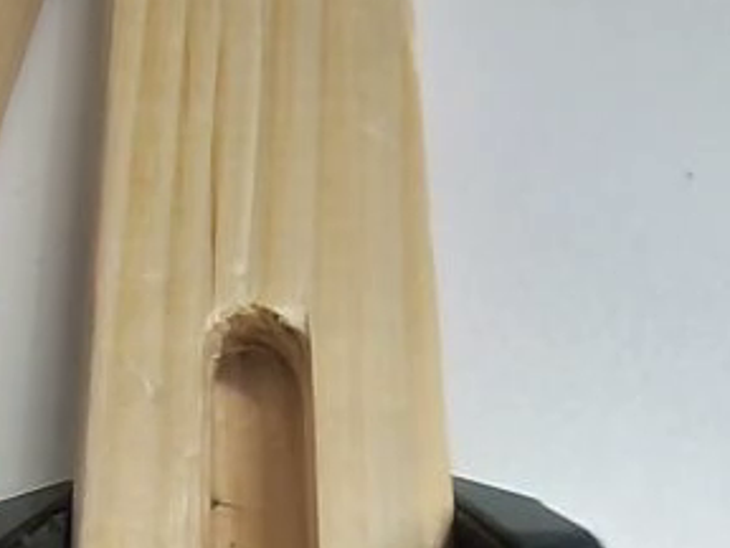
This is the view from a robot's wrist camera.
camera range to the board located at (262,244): 9.4 cm
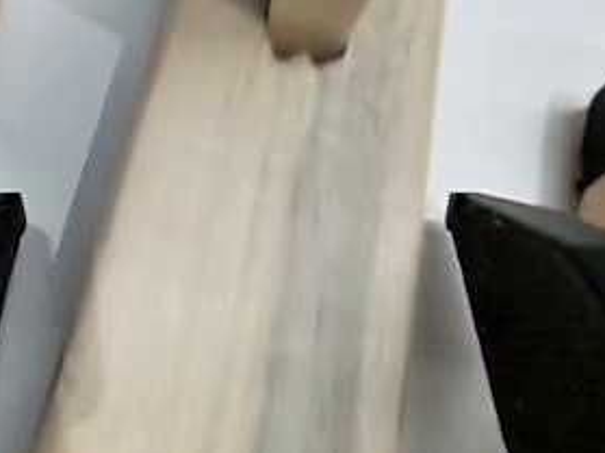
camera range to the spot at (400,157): 9.1 cm
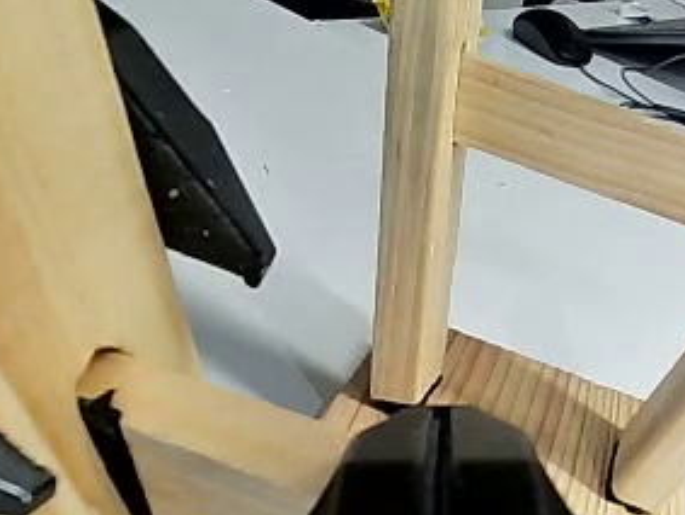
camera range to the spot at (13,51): 9.1 cm
